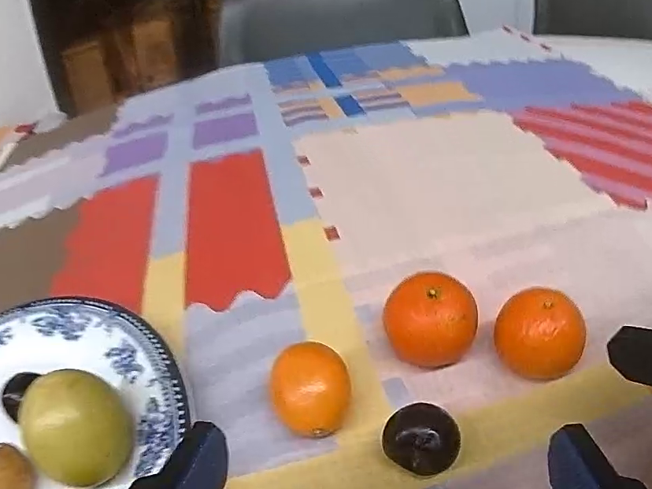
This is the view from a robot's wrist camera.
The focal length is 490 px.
**Question:** Sweeping the dark plum away from the green apple means moving it which way in the image, right or left?
**Answer:** Right

**Question:** Is it wrong to say the dark plum isn't to the right of the green apple?
**Answer:** Yes

